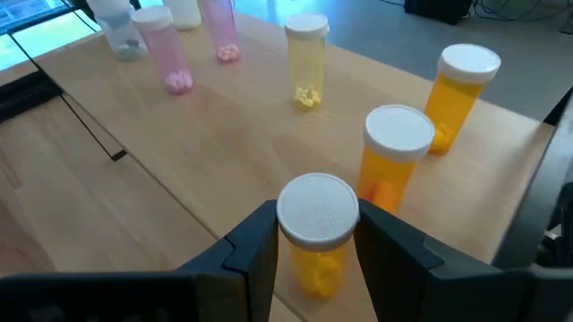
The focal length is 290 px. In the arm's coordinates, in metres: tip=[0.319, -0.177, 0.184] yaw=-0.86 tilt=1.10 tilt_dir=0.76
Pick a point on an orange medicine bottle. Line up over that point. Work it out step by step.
Orange medicine bottle: pixel (317, 228)
Where the gripper would land: (319, 211)
Gap right in the image ~ -0.002 m
Gap up in the image ~ -0.016 m
Image right, in the arm's axes = (cos(yaw), sin(yaw)) = (cos(-0.86), sin(-0.86)) = (0.652, -0.758)
Image up, in the arm's axes = (-sin(yaw), cos(yaw)) = (0.758, 0.652)
Move = gap right * image right + gap up * image up = -0.002 * (0.652, -0.758) + (-0.016) * (0.758, 0.652) = (-0.013, -0.009) m
Goal = tip + move = (0.319, -0.177) + (-0.013, -0.009) = (0.306, -0.186) m
Distance to move = sqrt((-0.013)**2 + (-0.009)**2) = 0.016 m
Lined up to begin with (within 0.02 m)? 0.016 < 0.02, so yes
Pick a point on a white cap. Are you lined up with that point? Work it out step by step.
White cap: pixel (288, 219)
Where the gripper would land: (319, 211)
Gap right in the image ~ -0.010 m
Gap up in the image ~ -0.014 m
Image right, in the arm's axes = (cos(yaw), sin(yaw)) = (cos(-0.86), sin(-0.86)) = (0.652, -0.758)
Image up, in the arm's axes = (-sin(yaw), cos(yaw)) = (0.758, 0.652)
Move = gap right * image right + gap up * image up = -0.010 * (0.652, -0.758) + (-0.014) * (0.758, 0.652) = (-0.017, -0.002) m
Goal = tip + move = (0.319, -0.177) + (-0.017, -0.002) = (0.302, -0.179) m
Distance to move = sqrt((-0.017)**2 + (-0.002)**2) = 0.017 m
Lined up (within 0.02 m)? 0.017 < 0.02, so yes
